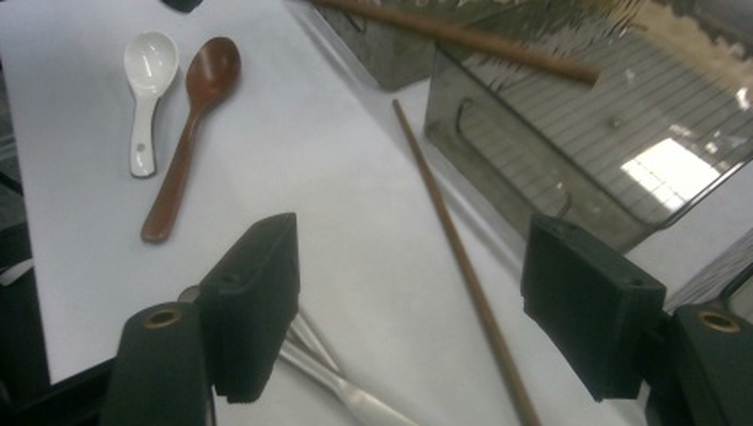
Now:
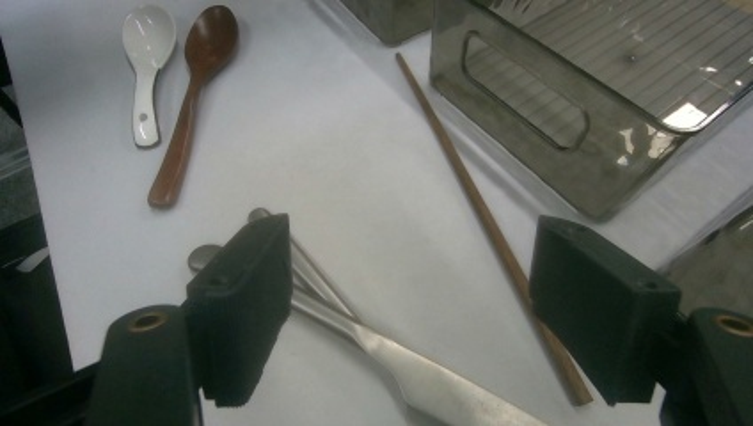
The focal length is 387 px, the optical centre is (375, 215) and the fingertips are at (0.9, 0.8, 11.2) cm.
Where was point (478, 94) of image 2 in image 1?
[469, 153]
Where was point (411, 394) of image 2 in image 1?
out of view
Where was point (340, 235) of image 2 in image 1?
[329, 284]
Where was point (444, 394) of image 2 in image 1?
out of view
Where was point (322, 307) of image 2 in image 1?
[309, 360]
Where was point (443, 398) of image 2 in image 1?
out of view
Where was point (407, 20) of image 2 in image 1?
[406, 68]
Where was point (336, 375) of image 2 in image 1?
out of view
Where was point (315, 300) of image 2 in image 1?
[303, 352]
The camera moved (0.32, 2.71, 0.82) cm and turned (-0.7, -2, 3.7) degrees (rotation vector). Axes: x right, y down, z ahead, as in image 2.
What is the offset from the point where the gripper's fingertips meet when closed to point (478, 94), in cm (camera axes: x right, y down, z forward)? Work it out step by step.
Match in image 1: (469, 153)
Lens distortion: small
With the camera's turn undone = (469, 153) rotated by (0.7, 2, -3.7) degrees = (479, 141)
Parallax in y = 141 - 94 = 47 px
Pixels from centre = 141 - 215 = -74 px
Depth = (focal length · move down - pixels from centre · move ahead) / parallax = (387 · 2.71 - (-74) · 0.82) / 47 = (1048.77 - (-60.68)) / 47 = 1109.45 / 47 = 23.6 cm
Right of the camera = (x - centre x) · depth / focal length = (478 - 375) · 23.6 / 387 = 6.3 cm
Down from the camera = (y - centre y) · depth / focal length = (94 - 215) · 23.6 / 387 = -7.4 cm
Offset = (right, down, depth) - fingertips = (6.3, -7.4, 23.6) - (0.9, 0.8, 11.2) = (5.4, -8.2, 12.4) cm
Between the fingers? no
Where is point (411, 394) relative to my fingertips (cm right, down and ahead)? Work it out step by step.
Match in image 1: out of view, so can't triangulate
Depth by eye ≈ 16.3 cm
Right of the camera = (x - centre x) · depth / focal length = (411 - 375) · 16.3 / 387 = 1.5 cm
Down from the camera = (y - centre y) · depth / focal length = (394 - 215) · 16.3 / 387 = 7.5 cm
Offset = (right, down, depth) - fingertips = (1.5, 7.5, 16.3) - (0.9, 0.8, 11.2) = (0.6, 6.7, 5.1) cm
Between the fingers? no
